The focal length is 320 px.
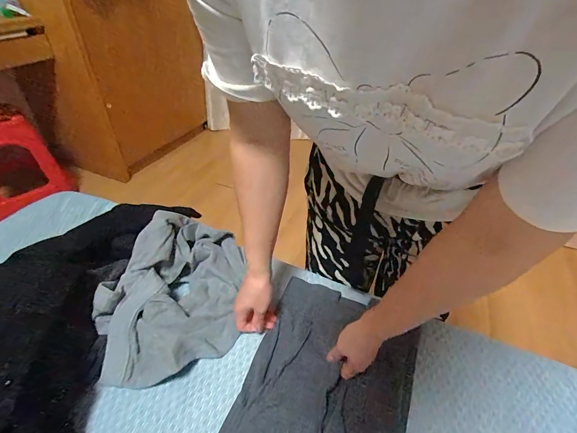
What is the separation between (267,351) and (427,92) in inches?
17.59

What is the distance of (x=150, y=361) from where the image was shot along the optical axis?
0.467 metres

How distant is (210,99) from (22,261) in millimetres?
1904

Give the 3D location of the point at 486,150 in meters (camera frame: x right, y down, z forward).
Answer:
(0.145, -0.049, 0.231)

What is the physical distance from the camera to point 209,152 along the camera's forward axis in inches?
88.74

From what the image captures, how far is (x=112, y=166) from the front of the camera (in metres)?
1.615

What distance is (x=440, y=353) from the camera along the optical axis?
0.530 m

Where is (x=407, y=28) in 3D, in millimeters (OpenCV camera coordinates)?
(74, -117, 197)

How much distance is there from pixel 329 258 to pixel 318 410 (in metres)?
0.262

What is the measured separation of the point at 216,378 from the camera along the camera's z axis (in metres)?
0.490

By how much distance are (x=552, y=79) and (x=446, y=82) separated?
5.5cm

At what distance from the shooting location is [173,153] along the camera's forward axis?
84.61 inches

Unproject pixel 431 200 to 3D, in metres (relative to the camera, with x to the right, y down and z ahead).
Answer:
(0.200, -0.023, 0.441)

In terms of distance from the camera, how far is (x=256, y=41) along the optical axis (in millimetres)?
265

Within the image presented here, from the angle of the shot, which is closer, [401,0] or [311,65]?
[401,0]

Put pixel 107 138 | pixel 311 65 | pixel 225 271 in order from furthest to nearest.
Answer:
pixel 107 138 > pixel 225 271 > pixel 311 65

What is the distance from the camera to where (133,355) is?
48.1 centimetres

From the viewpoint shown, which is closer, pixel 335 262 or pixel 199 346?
pixel 199 346

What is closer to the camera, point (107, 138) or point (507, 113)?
point (507, 113)

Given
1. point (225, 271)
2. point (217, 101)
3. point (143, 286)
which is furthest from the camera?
point (217, 101)

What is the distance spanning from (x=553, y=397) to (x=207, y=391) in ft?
1.757

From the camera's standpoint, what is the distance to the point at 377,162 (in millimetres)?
317

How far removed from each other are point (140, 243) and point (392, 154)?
1.567 ft
